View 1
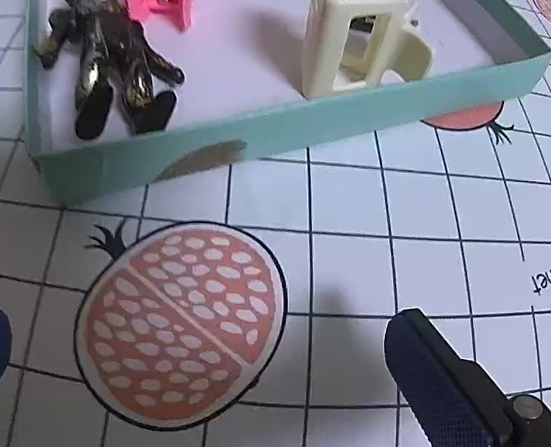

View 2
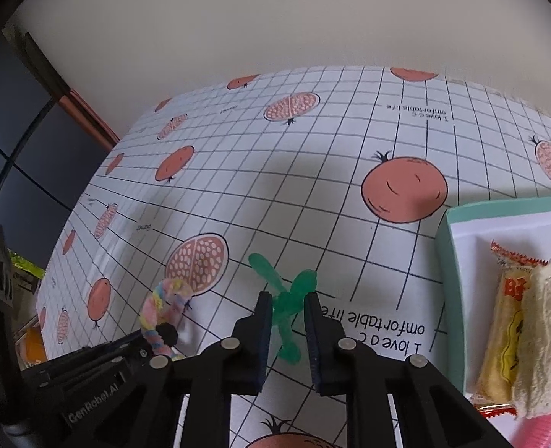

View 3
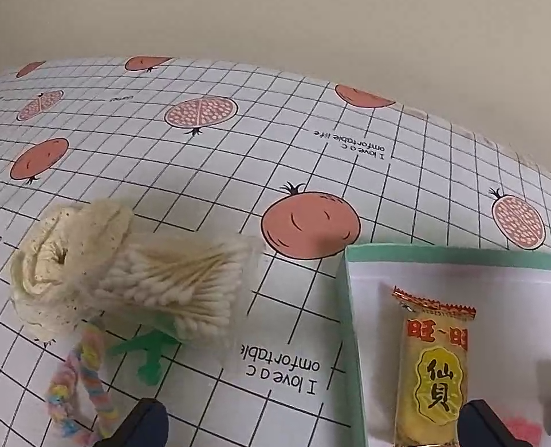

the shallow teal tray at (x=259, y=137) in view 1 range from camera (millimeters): 152
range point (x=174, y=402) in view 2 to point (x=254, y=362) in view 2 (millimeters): 31
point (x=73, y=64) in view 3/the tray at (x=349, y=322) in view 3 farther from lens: point (x=73, y=64) in view 3
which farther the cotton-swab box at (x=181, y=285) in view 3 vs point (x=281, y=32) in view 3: point (x=281, y=32) in view 3
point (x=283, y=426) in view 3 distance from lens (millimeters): 152
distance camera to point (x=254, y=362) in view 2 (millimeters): 69
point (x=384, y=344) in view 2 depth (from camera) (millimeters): 126
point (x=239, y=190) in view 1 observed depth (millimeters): 158
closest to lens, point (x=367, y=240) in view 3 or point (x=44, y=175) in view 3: point (x=367, y=240) in view 3
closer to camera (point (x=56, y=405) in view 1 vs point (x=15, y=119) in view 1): point (x=56, y=405) in view 1
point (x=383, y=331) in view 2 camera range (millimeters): 131
